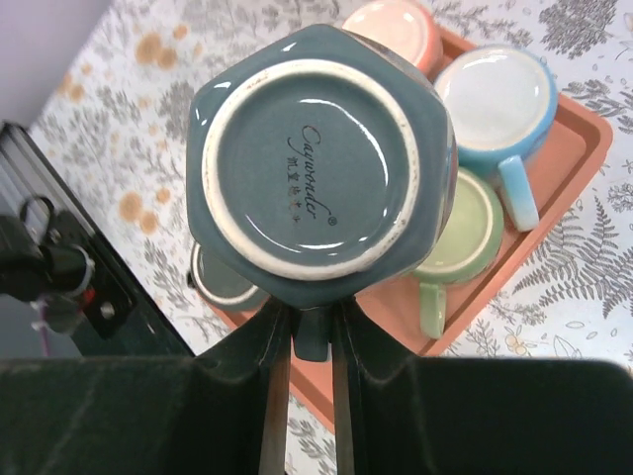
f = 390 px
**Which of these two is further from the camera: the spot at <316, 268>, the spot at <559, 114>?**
spot at <559, 114>

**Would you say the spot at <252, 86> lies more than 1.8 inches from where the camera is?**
yes

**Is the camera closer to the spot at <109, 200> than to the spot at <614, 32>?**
no

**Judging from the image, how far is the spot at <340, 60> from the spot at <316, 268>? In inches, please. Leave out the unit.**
1.7

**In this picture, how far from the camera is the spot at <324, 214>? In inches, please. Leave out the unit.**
3.3

